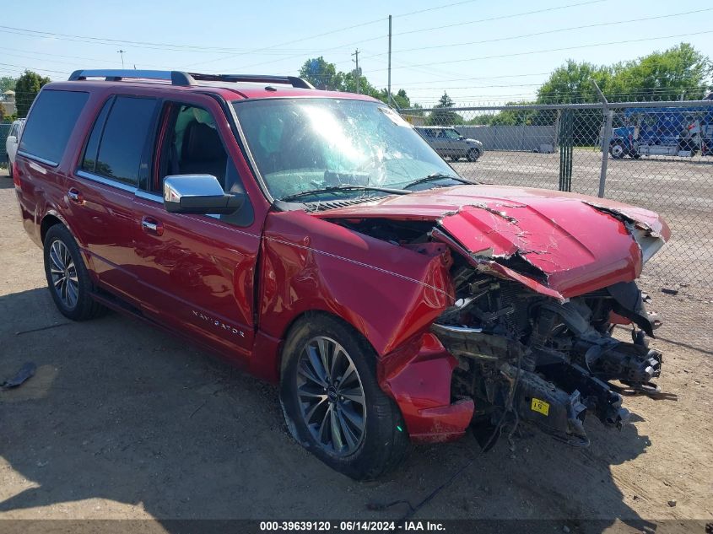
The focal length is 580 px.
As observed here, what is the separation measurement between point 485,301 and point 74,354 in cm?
344

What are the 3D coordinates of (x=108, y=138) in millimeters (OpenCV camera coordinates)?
(-1950, -1008, 4559)

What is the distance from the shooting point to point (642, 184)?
522 inches

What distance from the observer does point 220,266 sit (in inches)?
138

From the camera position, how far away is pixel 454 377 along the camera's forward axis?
9.53 ft

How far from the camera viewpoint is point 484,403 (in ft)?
9.59

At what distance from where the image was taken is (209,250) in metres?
3.56

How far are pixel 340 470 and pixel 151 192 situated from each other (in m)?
2.29

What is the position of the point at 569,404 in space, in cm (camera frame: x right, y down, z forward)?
(99, 64, 270)

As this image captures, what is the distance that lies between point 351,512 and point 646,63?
267ft

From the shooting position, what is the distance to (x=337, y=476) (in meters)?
3.16

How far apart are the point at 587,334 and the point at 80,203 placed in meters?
3.95

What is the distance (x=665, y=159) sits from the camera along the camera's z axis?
291 inches

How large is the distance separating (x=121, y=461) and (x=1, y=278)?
4.63 m

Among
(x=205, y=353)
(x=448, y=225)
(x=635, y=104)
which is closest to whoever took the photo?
(x=448, y=225)

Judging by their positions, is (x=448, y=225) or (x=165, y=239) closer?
(x=448, y=225)

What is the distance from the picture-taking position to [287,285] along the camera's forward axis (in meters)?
3.16

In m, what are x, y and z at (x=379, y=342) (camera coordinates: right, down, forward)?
(0.11, 0.36, 2.73)

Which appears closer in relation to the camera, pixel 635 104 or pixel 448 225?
pixel 448 225

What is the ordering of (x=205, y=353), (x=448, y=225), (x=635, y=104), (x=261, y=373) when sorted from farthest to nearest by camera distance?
(x=635, y=104) → (x=205, y=353) → (x=261, y=373) → (x=448, y=225)

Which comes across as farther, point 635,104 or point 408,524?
point 635,104

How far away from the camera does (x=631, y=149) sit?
7902 millimetres

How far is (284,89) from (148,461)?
2.69 metres
